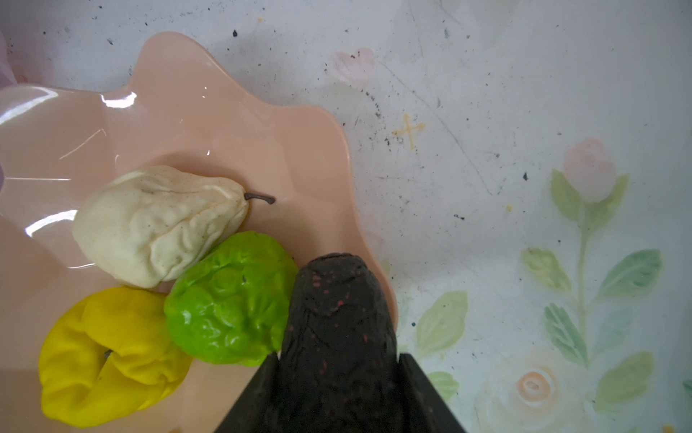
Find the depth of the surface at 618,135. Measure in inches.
7.5
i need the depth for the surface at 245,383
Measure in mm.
152
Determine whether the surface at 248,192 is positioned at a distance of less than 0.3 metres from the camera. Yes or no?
Yes
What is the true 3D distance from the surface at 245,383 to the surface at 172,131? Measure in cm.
15.9
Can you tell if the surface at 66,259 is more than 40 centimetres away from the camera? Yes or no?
No
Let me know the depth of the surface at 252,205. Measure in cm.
16.2
